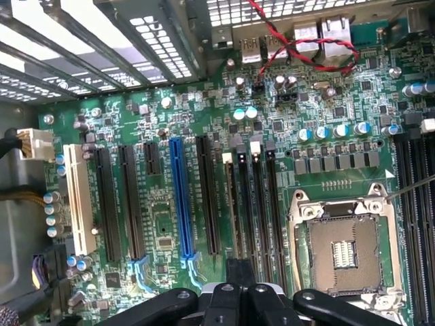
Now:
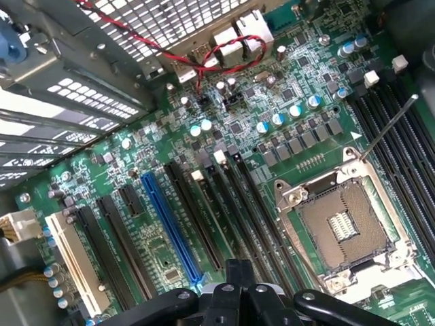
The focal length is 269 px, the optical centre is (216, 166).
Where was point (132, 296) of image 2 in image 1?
[120, 249]
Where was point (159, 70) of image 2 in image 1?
[228, 43]
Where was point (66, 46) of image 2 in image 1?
out of view
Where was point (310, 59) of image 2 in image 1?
[374, 86]
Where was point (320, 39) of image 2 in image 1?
[391, 69]
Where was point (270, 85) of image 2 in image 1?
[327, 97]
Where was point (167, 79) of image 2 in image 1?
[228, 54]
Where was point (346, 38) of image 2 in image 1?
[416, 78]
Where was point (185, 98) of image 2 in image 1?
[241, 80]
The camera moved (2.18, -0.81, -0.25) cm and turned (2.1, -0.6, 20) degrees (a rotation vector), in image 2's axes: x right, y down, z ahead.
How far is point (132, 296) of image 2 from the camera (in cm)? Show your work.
Match in image 1: (120, 249)
Lens distortion: small
With the camera's turn undone = (120, 249) rotated by (-2.1, 0.6, -20) degrees = (158, 287)
Shift in x = 158 − 132 = 26 px
Pixels from centre = 158 − 216 = -58 px
Depth = (focal length × move right − pixels from centre × move ahead) ÷ shift = (269 × 2.18 − (-58) × (-0.25)) ÷ 26 = (586.42 − 14.5) ÷ 26 = 571.92 ÷ 26 = 22.0 cm
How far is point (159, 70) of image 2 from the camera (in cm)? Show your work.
Match in image 1: (228, 43)
Lens distortion: small
With the camera's turn undone = (228, 43) rotated by (-2.1, 0.6, -20) degrees = (190, 57)
Shift in x = 190 − 159 = 31 px
Pixels from centre = 190 − 216 = -26 px
Depth = (focal length × move right − pixels from centre × move ahead) ÷ shift = (269 × 2.18 − (-26) × (-0.25)) ÷ 31 = (586.42 − 6.5) ÷ 31 = 579.92 ÷ 31 = 18.7 cm
